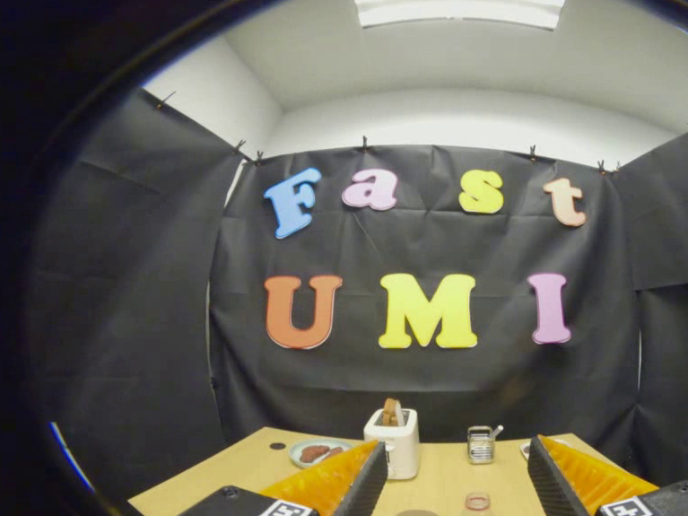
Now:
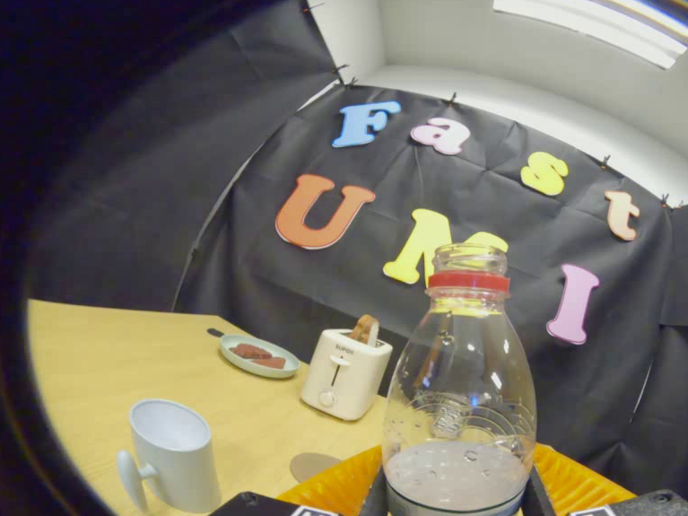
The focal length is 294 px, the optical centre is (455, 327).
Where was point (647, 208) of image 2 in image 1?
[587, 183]
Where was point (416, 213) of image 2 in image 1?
[383, 280]
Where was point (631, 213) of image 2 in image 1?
[574, 196]
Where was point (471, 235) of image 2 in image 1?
[439, 282]
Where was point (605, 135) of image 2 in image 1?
[525, 117]
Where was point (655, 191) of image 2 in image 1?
[590, 162]
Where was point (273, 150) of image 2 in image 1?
[225, 262]
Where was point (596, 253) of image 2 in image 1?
[555, 250]
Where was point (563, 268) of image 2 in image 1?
[530, 280]
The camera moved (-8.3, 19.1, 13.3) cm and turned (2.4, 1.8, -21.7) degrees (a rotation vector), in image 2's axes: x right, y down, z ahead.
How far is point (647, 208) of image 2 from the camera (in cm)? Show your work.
Same point in image 1: (587, 183)
Lens distortion: too large to triangulate
Depth ≈ 108.6 cm
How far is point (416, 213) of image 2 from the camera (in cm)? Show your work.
Same point in image 1: (383, 280)
Lens distortion: too large to triangulate
Depth ≈ 89.6 cm
